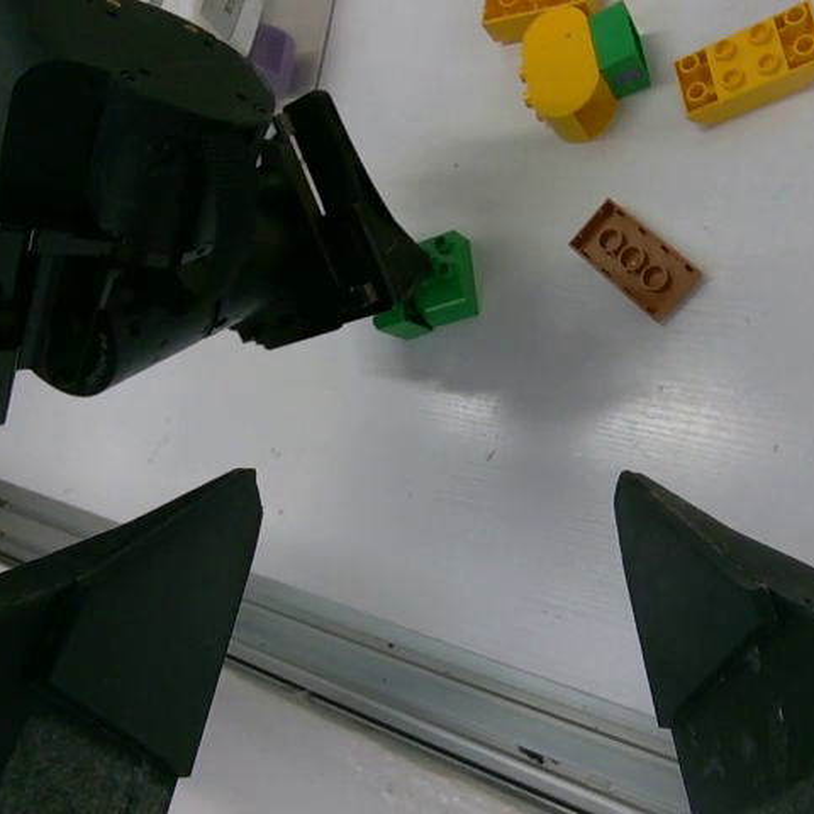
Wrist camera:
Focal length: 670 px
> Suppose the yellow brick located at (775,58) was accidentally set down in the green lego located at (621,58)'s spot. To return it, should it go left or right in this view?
right
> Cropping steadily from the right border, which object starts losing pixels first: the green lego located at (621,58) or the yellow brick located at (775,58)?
the yellow brick
